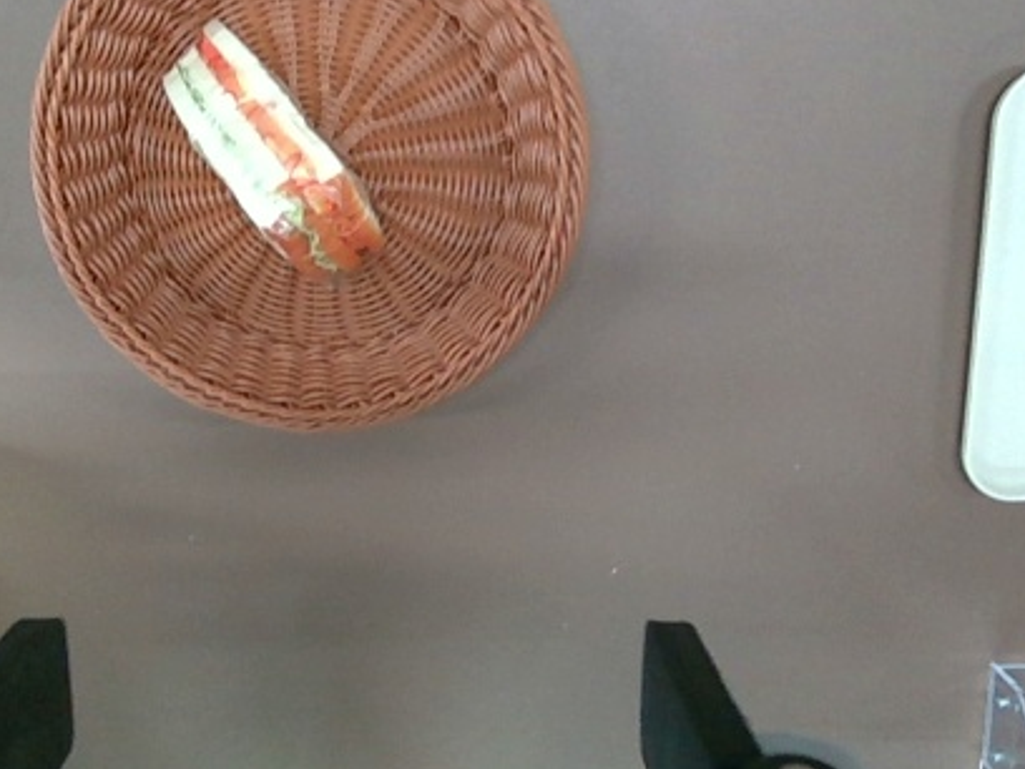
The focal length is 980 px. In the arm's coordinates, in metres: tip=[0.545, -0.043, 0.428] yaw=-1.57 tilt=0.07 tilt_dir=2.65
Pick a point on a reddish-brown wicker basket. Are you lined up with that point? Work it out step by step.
Reddish-brown wicker basket: at (410, 36)
Where the gripper would land: (434, 253)
Error right in the image ≈ -0.012 m
Error up in the image ≈ 0.121 m
Image right, in the arm's axes = (cos(yaw), sin(yaw)) = (cos(-1.57), sin(-1.57)) = (0.001, -1.000)
Image up, in the arm's axes = (-sin(yaw), cos(yaw)) = (1.000, 0.001)
Move = error right × image right + error up × image up = -0.012 × (0.001, -1.000) + 0.121 × (1.000, 0.001) = (0.121, 0.012) m
New position = tip + move = (0.545, -0.043) + (0.121, 0.012) = (0.666, -0.031) m
Length of the move = √(0.121² + 0.012²) = 0.122 m
Lined up (within 0.02 m)? 0.122 ≥ 0.02, so no
